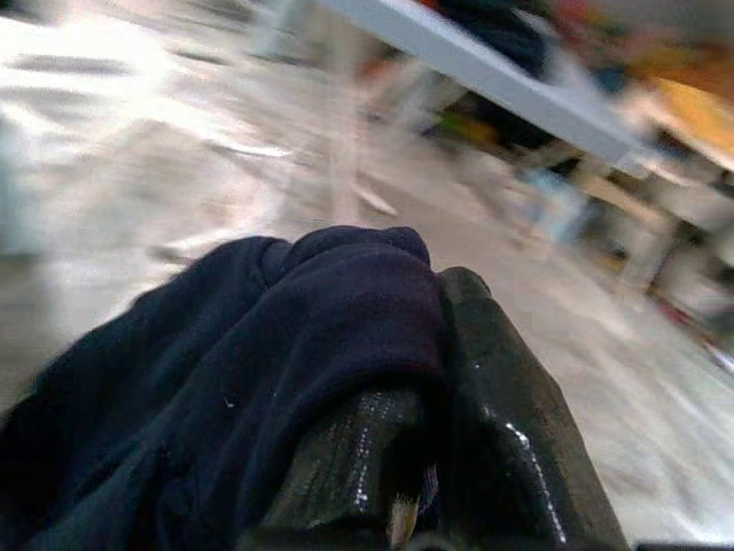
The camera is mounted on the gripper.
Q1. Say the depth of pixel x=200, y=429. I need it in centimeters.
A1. Around 8.4 cm

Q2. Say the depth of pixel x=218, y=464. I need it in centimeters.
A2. Around 7.8 cm

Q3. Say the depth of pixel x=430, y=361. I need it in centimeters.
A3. Around 6.2 cm

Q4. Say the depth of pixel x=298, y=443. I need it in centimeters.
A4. Around 5.6 cm

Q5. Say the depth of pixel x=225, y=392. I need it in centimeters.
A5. Around 8.2 cm

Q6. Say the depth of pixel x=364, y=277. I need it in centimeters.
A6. Around 7.0 cm

